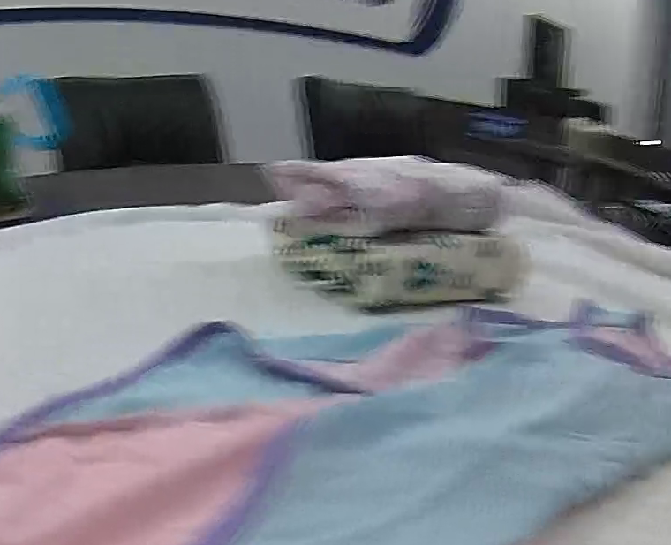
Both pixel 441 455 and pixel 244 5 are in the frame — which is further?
pixel 244 5

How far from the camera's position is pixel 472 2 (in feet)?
12.144

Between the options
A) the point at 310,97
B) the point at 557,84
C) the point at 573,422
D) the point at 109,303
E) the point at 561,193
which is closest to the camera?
the point at 573,422

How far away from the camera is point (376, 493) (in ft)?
0.797

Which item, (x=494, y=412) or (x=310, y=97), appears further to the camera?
(x=310, y=97)

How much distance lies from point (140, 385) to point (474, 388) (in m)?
0.169

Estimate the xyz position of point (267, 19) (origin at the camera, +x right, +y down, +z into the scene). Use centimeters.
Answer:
(-27.0, -122.1, 296.7)

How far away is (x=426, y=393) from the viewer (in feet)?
1.042

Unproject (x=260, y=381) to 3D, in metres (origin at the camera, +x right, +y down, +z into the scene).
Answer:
(-0.038, 0.055, 0.326)

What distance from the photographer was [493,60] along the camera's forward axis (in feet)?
12.883

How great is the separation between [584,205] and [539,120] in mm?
2145

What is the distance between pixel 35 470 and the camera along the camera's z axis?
0.227 meters

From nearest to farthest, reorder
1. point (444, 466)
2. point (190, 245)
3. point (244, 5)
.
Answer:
point (444, 466) → point (190, 245) → point (244, 5)

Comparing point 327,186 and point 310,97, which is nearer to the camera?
point 327,186

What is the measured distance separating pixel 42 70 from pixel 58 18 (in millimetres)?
233

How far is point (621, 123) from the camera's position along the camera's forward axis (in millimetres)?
4252

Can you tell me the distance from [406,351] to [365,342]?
0.026m

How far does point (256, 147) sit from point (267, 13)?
66.4 centimetres

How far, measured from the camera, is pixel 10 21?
2.254 m

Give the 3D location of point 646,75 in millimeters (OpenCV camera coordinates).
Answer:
(2180, -1488, 4095)

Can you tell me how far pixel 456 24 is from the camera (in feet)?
12.054

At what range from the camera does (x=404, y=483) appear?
249 mm

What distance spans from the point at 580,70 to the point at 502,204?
438.1cm
